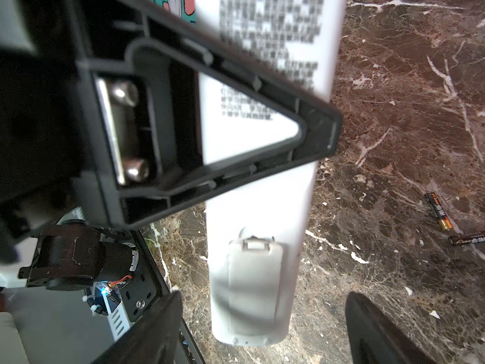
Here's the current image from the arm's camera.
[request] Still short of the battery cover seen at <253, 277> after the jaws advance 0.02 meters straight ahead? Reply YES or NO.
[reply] NO
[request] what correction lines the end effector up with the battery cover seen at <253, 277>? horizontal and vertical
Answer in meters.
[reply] 0.003 meters to the left; 0.006 meters up
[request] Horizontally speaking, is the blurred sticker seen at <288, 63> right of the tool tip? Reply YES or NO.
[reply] YES
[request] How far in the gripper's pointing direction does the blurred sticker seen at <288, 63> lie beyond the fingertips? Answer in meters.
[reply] 0.016 meters
